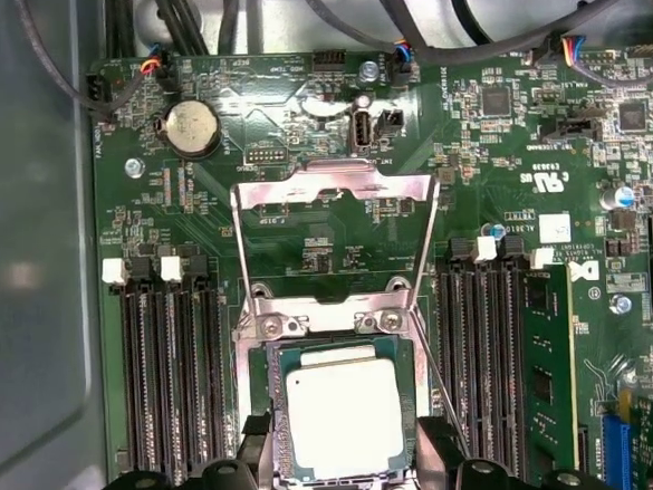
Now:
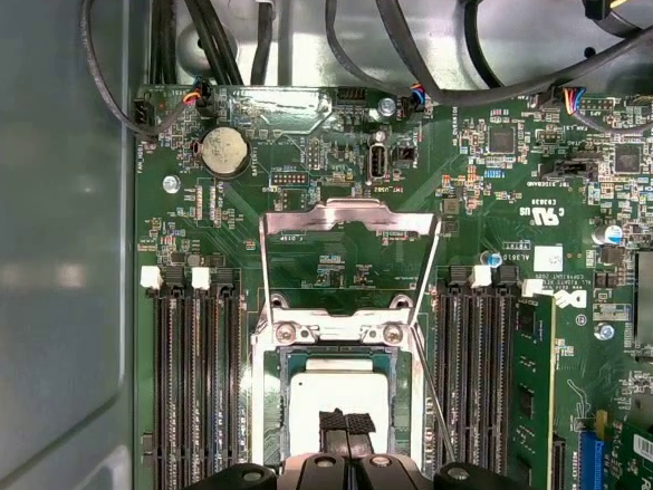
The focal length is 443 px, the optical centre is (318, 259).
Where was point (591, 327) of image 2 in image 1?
[605, 300]
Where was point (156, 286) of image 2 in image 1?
[121, 280]
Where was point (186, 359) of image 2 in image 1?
[162, 363]
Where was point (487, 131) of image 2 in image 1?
[479, 92]
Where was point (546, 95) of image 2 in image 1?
[541, 50]
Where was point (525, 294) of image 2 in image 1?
[534, 266]
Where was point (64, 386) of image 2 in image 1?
[10, 400]
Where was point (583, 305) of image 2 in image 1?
[595, 277]
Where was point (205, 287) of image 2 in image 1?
[177, 279]
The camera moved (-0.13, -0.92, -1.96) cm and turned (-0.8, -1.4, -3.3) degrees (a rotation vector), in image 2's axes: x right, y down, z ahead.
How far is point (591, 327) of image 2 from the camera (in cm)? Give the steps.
Match in image 1: (605, 300)
Lens distortion: small
With the camera's turn undone = (605, 300) rotated by (0.8, 1.4, 3.3) degrees = (617, 311)
Shift in x = 617 - 591 = 26 px
Pixels from centre = 617 - 318 = 299 px
Depth = (focal length * move right - pixels from centre * move ahead) / shift = (443 * (-0.13) - 299 * (-1.96)) / 26 = (-57.59 - (-586.04)) / 26 = 528.45 / 26 = 20.3 cm
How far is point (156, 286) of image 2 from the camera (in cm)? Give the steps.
Match in image 1: (121, 280)
Lens distortion: small
With the camera's turn undone = (121, 280) rotated by (0.8, 1.4, 3.3) degrees = (133, 263)
Shift in x = 133 - 156 = -23 px
Pixels from centre = 133 - 318 = -185 px
Depth = (focal length * move right - pixels from centre * move ahead) / shift = (443 * (-0.13) - (-185) * (-1.96)) / (-23) = (-57.59 - 362.6) / (-23) = -420.19 / (-23) = 18.3 cm
